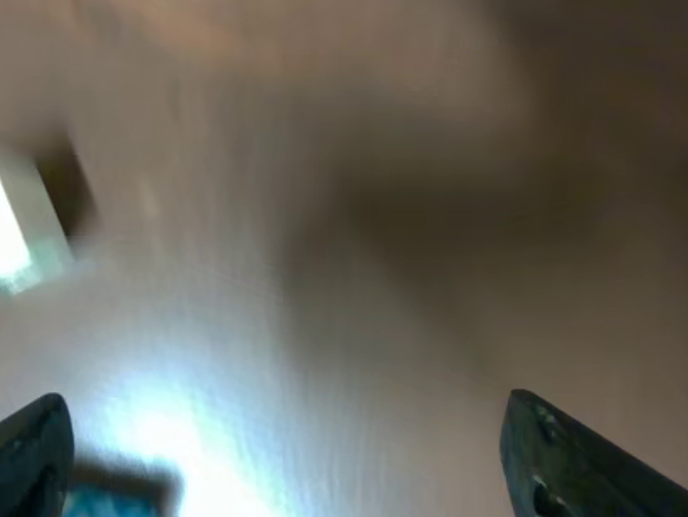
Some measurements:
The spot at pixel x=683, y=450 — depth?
around 18.1 centimetres
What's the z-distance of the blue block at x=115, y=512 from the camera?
around 17.0 centimetres
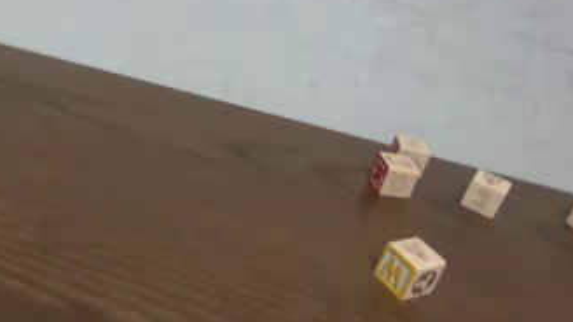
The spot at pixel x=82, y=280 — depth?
around 33.5 centimetres
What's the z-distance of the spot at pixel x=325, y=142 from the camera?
around 60.4 centimetres
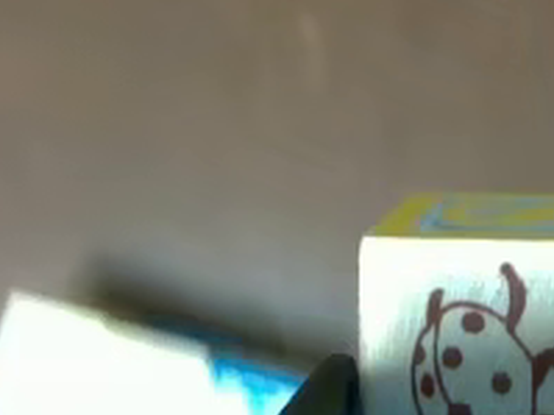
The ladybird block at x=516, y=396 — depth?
around 8.4 centimetres
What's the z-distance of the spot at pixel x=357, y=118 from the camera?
around 30.4 centimetres
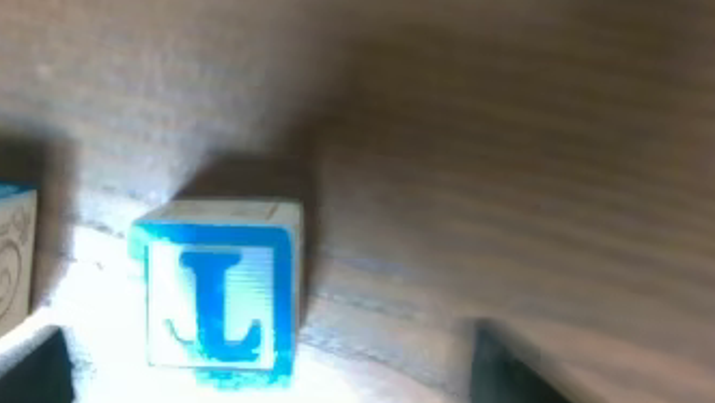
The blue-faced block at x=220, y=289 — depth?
around 12.0 centimetres
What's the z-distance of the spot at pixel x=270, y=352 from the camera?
around 12.2 centimetres
